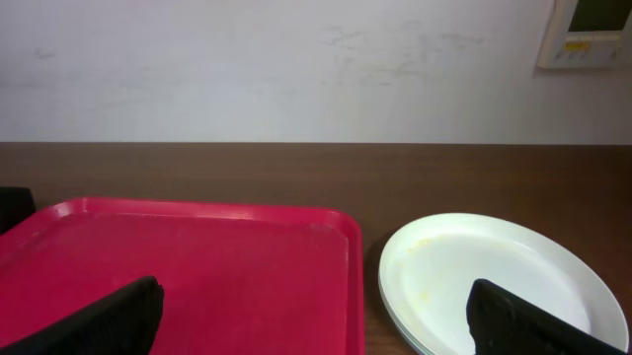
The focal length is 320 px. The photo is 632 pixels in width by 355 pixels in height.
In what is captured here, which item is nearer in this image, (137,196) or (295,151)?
(137,196)

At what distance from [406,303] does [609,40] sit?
1.840 ft

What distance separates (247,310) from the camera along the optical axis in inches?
11.28

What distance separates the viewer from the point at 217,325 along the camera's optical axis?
0.896 ft

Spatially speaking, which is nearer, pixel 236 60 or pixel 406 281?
pixel 406 281

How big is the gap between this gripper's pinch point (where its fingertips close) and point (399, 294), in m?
0.220

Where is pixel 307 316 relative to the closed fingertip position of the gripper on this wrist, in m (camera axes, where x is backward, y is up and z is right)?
(-0.185, -0.088, -0.005)

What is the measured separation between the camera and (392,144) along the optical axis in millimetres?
614

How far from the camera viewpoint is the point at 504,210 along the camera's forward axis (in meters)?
0.416

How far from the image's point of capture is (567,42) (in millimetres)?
514

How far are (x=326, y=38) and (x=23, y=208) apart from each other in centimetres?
48.7

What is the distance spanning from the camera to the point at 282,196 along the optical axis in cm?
45.9

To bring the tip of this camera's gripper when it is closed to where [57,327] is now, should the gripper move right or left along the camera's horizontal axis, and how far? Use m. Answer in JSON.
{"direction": "left", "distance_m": 0.051}

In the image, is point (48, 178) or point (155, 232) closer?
point (155, 232)

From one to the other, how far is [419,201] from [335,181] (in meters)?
0.127

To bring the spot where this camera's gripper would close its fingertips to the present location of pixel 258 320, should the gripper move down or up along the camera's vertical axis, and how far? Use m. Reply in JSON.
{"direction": "down", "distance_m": 0.091}

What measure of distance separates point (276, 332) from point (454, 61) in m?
0.506

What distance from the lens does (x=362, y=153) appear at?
1.903ft

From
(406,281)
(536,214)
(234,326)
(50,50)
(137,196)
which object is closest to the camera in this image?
(234,326)

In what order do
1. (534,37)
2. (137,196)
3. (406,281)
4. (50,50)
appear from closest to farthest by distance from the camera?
(406,281) → (137,196) → (534,37) → (50,50)

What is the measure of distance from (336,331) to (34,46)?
0.710 meters

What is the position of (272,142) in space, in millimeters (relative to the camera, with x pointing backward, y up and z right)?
(-637, 67, -81)

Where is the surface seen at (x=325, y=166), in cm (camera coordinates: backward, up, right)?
(-53.9, 1.7, 2.1)

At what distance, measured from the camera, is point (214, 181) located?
0.502 m

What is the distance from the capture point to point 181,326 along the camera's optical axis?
0.895 feet

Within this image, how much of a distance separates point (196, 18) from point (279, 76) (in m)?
0.167

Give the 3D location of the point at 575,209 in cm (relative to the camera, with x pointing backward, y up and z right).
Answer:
(-41.5, -4.4, 34.3)
